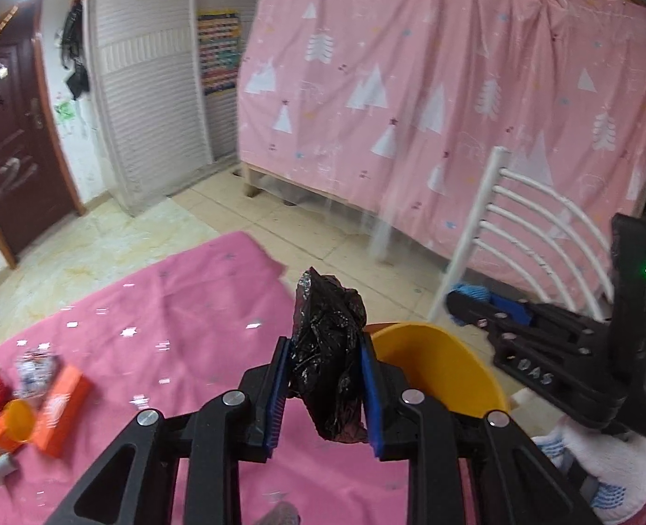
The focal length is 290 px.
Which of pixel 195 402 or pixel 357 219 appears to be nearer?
pixel 195 402

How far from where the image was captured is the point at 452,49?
29.95 inches

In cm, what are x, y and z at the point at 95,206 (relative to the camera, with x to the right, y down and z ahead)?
(-192.5, -50.0, 181.9)

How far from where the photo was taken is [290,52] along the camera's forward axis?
1.124m

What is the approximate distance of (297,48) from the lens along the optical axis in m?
1.095

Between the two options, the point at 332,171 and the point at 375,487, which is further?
the point at 332,171

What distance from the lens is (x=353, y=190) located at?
4.147 feet

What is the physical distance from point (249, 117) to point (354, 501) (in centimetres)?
166.4

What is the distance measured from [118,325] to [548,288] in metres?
1.153

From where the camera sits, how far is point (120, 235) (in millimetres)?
1536

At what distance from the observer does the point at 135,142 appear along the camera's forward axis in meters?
1.443

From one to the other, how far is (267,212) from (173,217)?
0.627 meters

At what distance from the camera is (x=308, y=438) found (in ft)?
0.549

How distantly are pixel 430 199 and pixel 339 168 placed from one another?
0.449m

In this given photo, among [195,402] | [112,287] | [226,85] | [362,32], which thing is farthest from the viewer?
[226,85]

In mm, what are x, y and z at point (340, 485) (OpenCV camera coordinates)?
(11, 145, 145)

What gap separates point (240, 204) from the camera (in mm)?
1750

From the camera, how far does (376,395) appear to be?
7.8 centimetres

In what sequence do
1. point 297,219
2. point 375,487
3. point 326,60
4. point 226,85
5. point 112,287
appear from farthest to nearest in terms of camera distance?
point 226,85 > point 297,219 > point 326,60 > point 112,287 > point 375,487

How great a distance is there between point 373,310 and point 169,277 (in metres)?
0.991

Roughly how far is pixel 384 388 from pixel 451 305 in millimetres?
132

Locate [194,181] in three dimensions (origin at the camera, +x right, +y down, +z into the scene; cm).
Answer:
(-98.1, -62.8, 197.8)

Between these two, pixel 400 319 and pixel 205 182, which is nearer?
pixel 400 319
